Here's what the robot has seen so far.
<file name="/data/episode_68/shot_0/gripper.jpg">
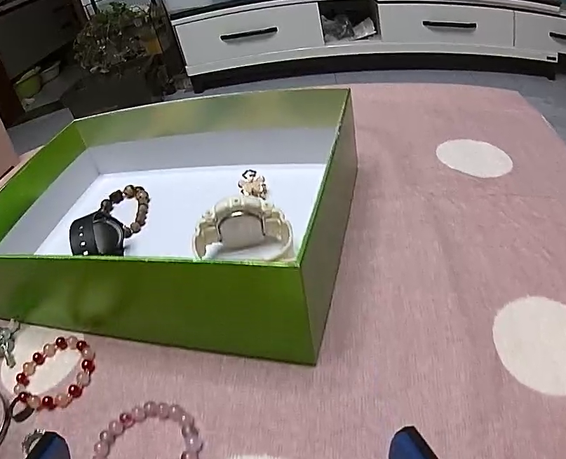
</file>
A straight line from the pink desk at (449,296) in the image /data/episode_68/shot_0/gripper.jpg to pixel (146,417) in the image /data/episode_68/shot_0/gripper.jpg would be 19.1 centimeters long.
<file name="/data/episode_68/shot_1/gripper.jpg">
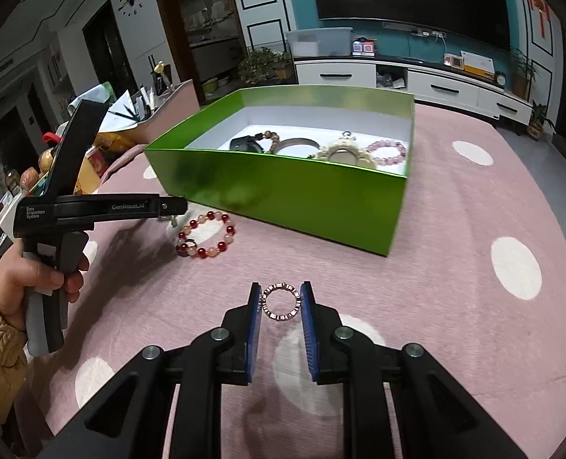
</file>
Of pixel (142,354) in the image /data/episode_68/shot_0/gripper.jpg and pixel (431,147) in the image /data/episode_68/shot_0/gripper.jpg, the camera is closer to pixel (142,354) in the image /data/episode_68/shot_0/gripper.jpg.
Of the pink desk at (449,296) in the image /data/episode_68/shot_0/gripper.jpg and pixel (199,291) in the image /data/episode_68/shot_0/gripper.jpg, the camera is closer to pixel (199,291) in the image /data/episode_68/shot_0/gripper.jpg.
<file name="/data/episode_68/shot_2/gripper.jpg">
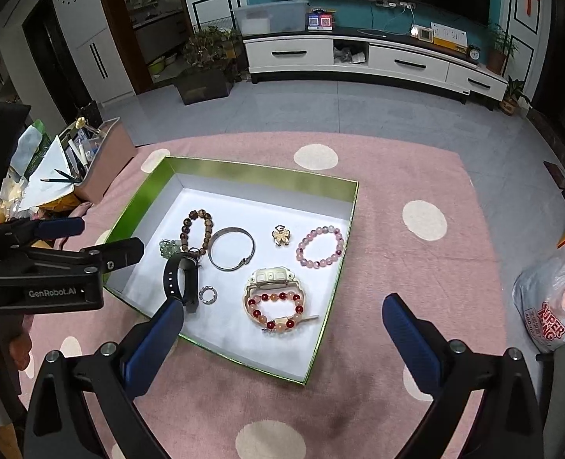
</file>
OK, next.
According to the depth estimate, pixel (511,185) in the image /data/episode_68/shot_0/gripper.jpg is 32.7 centimeters from the camera.
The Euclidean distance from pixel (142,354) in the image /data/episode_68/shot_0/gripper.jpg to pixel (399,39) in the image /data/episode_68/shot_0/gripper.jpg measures 177.1 centimeters.
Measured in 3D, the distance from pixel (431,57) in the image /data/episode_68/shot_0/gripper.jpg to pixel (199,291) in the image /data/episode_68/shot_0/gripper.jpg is 184.7 centimeters.
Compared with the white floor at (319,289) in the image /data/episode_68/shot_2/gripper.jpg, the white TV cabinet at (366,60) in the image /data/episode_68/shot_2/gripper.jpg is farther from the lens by 102.0 centimeters.
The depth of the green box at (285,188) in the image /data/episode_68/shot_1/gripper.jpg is 16.7 centimeters.
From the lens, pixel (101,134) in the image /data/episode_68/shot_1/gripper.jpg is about 36.5 centimeters away.
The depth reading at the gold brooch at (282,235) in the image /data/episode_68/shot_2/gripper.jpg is 29.0 centimeters.
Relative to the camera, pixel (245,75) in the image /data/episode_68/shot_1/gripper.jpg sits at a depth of 164.2 centimeters.
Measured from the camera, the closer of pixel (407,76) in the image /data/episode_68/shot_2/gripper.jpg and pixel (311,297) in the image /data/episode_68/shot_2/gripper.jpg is pixel (311,297) in the image /data/episode_68/shot_2/gripper.jpg.
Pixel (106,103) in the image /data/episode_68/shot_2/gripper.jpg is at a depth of 203.9 centimeters.
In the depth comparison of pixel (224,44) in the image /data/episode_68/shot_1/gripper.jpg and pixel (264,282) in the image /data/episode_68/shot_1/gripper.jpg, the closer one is pixel (264,282) in the image /data/episode_68/shot_1/gripper.jpg.
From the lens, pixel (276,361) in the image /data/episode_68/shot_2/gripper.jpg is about 22.2 centimeters away.
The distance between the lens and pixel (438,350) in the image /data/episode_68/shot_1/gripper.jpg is 11.1 centimeters.
